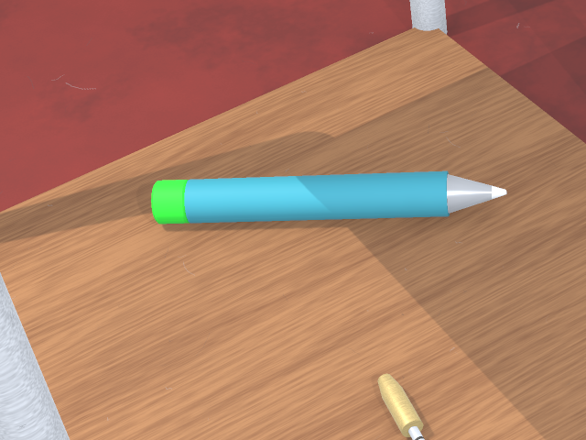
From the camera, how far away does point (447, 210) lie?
1.655ft

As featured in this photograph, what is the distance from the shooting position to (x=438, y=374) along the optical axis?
455mm

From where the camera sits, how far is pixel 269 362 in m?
0.471

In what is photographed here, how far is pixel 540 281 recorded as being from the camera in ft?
1.576

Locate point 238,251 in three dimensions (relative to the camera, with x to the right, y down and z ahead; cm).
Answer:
(-2.2, 1.3, 51.7)

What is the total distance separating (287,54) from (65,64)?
113mm

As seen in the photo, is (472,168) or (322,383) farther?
(472,168)

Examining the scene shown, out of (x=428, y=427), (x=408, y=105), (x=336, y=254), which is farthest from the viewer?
(x=408, y=105)

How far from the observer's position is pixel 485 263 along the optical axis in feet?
1.613

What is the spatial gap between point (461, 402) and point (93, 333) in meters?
0.144

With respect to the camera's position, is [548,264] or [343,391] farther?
[548,264]

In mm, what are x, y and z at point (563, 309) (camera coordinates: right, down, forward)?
(98, 32, 469)

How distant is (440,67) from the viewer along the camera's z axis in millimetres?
588

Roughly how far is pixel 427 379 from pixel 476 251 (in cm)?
6.6

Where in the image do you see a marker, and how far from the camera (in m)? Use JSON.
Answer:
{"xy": [316, 197], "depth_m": 0.511}

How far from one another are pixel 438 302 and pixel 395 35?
0.613 feet

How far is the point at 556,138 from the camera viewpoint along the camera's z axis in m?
0.539

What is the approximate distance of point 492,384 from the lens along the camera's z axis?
1.469 ft
